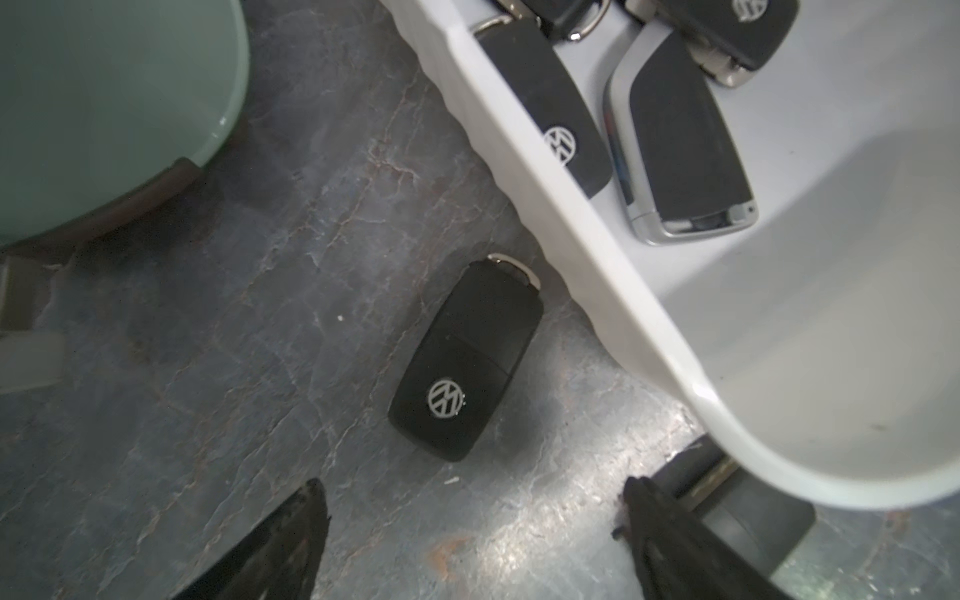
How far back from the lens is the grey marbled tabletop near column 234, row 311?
13 cm
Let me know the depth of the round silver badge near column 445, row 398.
11 cm
